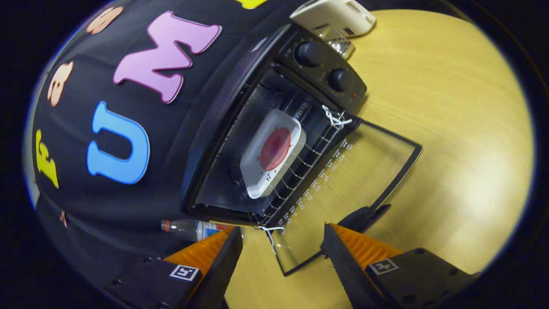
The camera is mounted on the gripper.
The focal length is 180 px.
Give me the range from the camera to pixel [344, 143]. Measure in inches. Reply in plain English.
Measured from the camera, pixel [344, 143] is 10.9 inches away.
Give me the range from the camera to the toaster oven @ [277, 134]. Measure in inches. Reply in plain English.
Measured from the camera, the toaster oven @ [277, 134] is 11.7 inches away.
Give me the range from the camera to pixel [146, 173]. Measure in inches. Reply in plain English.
Measured from the camera, pixel [146, 173] is 22.6 inches away.
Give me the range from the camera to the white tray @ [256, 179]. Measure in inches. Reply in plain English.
Measured from the camera, the white tray @ [256, 179] is 11.9 inches away.
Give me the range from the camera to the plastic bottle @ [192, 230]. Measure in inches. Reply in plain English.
Measured from the camera, the plastic bottle @ [192, 230] is 13.2 inches away.
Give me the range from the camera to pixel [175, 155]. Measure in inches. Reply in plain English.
Measured from the camera, pixel [175, 155] is 23.6 inches away.
